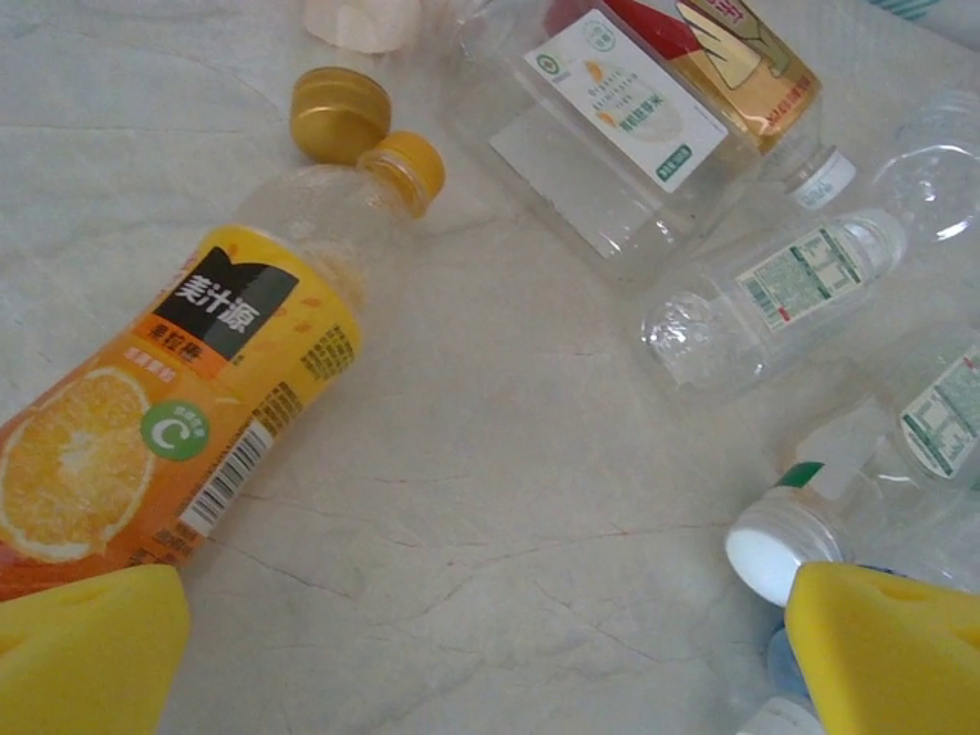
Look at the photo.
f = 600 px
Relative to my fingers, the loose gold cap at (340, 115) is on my left.
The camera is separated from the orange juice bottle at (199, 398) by 16.0cm.
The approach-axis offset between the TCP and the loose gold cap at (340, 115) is 18.2cm.
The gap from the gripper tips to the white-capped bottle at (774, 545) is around 17.8cm.
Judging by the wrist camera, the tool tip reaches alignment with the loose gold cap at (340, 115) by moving up.
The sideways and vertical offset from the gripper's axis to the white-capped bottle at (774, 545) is 11.1cm right and 8.8cm down.
